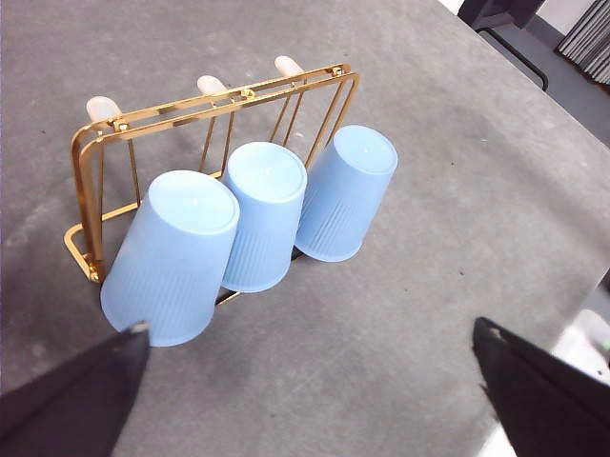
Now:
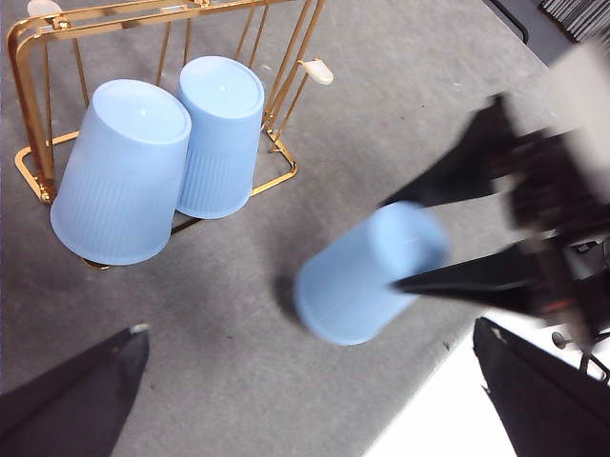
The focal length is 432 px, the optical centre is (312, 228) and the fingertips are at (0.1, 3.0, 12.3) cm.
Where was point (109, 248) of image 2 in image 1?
[157, 331]
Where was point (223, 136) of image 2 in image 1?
[267, 218]
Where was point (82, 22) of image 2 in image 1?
[139, 122]
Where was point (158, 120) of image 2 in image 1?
[208, 209]
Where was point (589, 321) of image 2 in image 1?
out of view
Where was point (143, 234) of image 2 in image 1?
[190, 317]
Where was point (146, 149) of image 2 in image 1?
[198, 239]
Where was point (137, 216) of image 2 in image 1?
[186, 300]
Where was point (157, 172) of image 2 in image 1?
[206, 259]
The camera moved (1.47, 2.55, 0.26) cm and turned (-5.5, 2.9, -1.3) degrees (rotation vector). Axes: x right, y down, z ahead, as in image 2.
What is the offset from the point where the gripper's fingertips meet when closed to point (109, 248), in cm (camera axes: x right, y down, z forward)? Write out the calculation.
Same point in image 1: (157, 331)
Lens distortion: small
Corrected for the turn = (157, 331) rotated by (5.5, -2.9, 1.3) degrees = (133, 286)
Parallax in y = 286 − 248 = 38 px
Pixels from centre = 286 − 228 = 58 px
Depth = (focal length × move down − pixels from centre × move ahead) / parallax = (432 × 2.55 − 58 × 0.26) / 38 = (1101.6 − 15.08) / 38 = 1086.52 / 38 = 28.6 cm
Right of the camera = (x − centre x) × depth / focal length = (109 − 312) × 28.6 / 432 = -13.4 cm
Down from the camera = (y − centre y) × depth / focal length = (248 − 228) × 28.6 / 432 = 1.3 cm
From the fingertips = (right, down, depth) − fingertips = (-13.4, 1.3, 28.6) − (0.1, 3.0, 12.3) = (-13.5, -1.7, 16.3) cm
Between the fingers? no
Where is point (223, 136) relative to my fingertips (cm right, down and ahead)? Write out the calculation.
Same point in image 1: (267, 218)
Lens distortion: small
Corrected for the turn = (267, 218) rotated by (5.5, -2.9, 1.3) degrees = (245, 175)
Parallax in y = 175 − 136 = 39 px
Pixels from centre = 175 − 228 = -53 px
Depth = (focal length × move down − pixels from centre × move ahead) / parallax = (432 × 2.55 − (-53) × 0.26) / 39 = (1101.6 − (-13.78)) / 39 = 1115.38 / 39 = 28.6 cm
Right of the camera = (x − centre x) × depth / focal length = (223 − 312) × 28.6 / 432 = -5.9 cm
Down from the camera = (y − centre y) × depth / focal length = (136 − 228) × 28.6 / 432 = -6.1 cm
From the fingertips = (right, down, depth) − fingertips = (-5.9, -6.1, 28.6) − (0.1, 3.0, 12.3) = (-6.0, -9.1, 16.3) cm
Between the fingers? no
